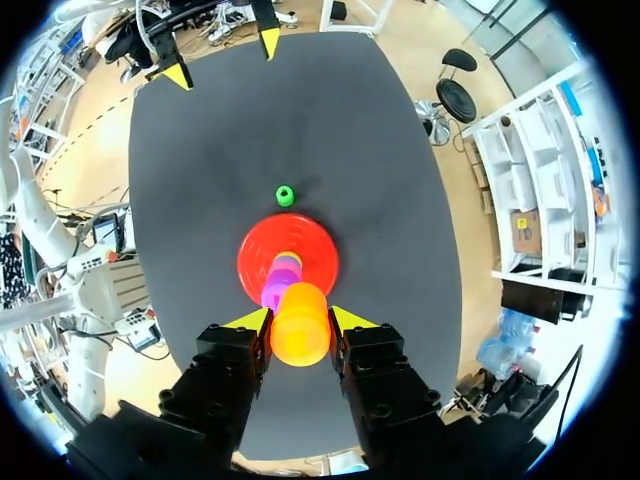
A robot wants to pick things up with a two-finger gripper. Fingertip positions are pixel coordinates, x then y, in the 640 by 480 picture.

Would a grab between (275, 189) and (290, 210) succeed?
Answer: Yes

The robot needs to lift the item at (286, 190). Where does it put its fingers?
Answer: [[272, 200], [298, 195]]

